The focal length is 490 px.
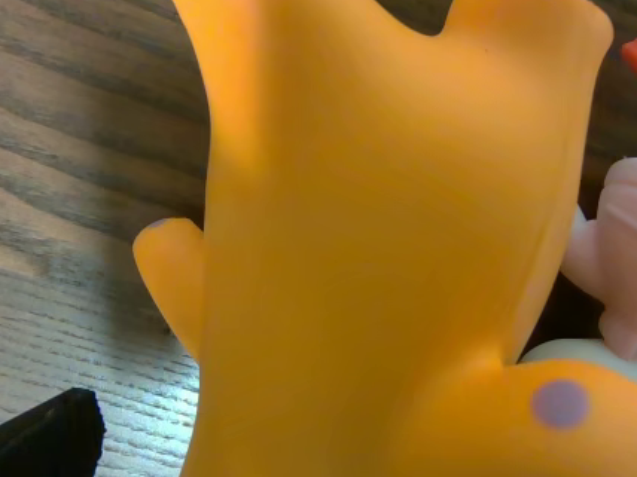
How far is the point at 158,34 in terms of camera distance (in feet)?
0.375

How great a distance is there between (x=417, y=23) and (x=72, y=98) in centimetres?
8.5

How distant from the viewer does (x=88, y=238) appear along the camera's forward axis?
122 mm

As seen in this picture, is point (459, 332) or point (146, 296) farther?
point (146, 296)

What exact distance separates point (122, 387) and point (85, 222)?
0.148 feet

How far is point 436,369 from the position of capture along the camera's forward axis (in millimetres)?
73

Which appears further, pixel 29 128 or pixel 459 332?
pixel 29 128

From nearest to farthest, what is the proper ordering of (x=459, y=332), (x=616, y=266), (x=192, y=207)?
(x=459, y=332), (x=616, y=266), (x=192, y=207)

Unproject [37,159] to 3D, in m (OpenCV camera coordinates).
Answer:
(-0.068, -0.019, 0.118)

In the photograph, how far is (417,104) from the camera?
70 mm

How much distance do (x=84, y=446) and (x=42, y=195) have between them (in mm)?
63

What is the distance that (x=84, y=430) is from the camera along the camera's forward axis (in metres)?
0.090

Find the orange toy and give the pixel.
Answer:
(378, 247)

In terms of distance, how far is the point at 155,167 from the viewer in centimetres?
12.0

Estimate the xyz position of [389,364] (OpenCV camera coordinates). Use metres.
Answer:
(0.011, 0.020, 0.075)

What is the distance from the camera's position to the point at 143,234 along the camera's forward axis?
0.359ft

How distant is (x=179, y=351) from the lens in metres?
0.128

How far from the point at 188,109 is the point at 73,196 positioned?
36 mm
